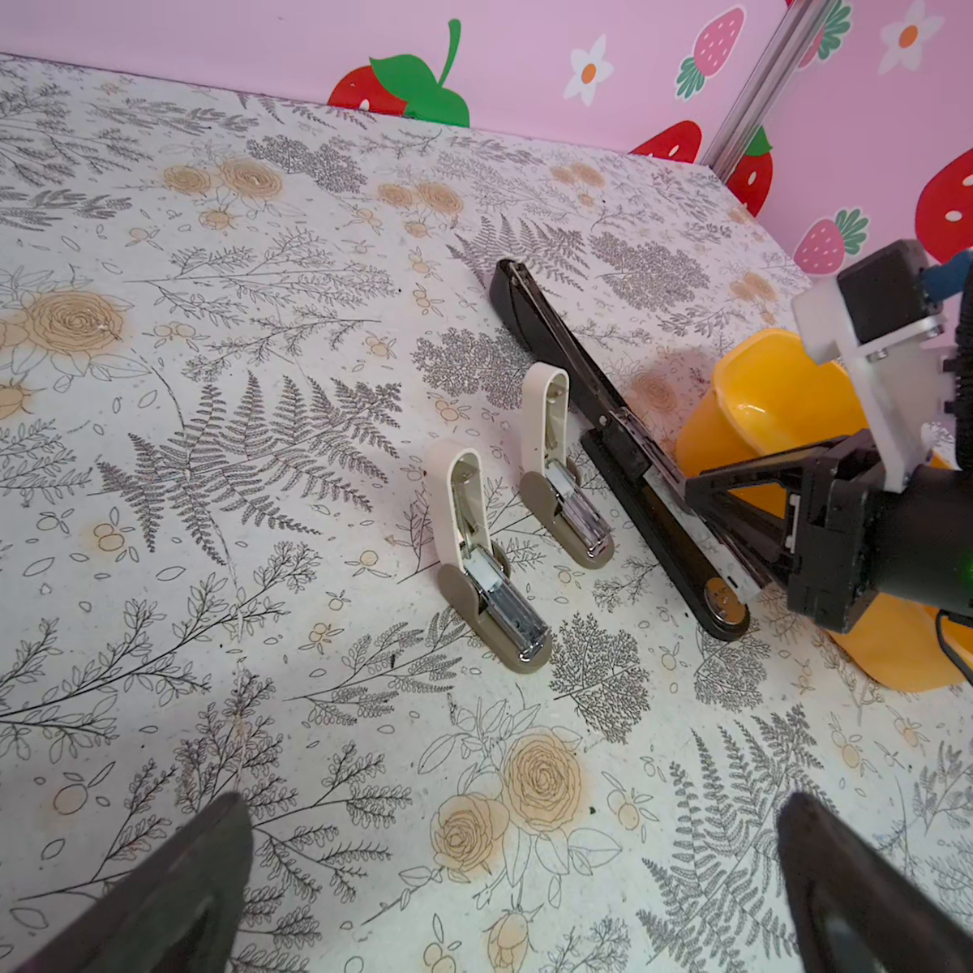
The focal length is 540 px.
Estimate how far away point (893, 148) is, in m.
0.630
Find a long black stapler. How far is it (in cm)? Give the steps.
Pixel: (717, 582)
Edges: (490, 287), (749, 621)
Span in the image = √((749 − 490)² + (621 − 287)²) = 423 px
True span ≈ 28.0 cm
Depth = focal length × true span / span in the image = 540 × 28.0 / 423 = 35.7 cm
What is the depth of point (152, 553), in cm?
23.5
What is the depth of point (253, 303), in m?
0.328
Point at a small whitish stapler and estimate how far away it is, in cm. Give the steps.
Pixel: (479, 593)
Edges: (430, 451), (520, 671)
Span in the image = √((520 − 430)² + (671 − 451)²) = 238 px
True span ≈ 10.7 cm
Depth = focal length × true span / span in the image = 540 × 10.7 / 238 = 24.3 cm
